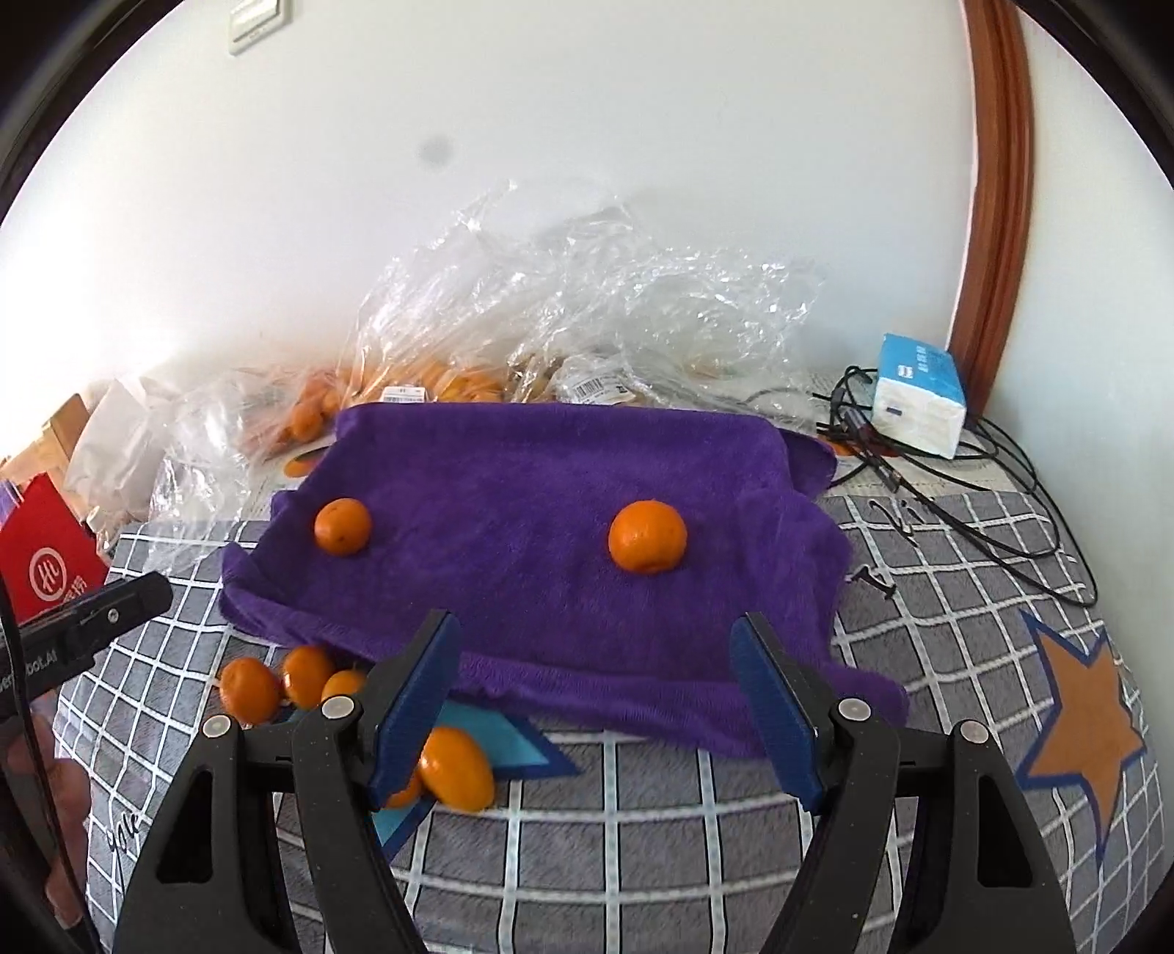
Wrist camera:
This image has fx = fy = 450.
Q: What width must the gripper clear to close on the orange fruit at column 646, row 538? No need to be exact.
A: 4 cm
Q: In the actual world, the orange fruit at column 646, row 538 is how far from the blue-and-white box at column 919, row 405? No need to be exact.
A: 28 cm
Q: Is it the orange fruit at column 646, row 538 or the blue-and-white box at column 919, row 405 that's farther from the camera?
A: the blue-and-white box
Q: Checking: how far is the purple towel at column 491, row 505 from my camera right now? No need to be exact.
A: 30 cm
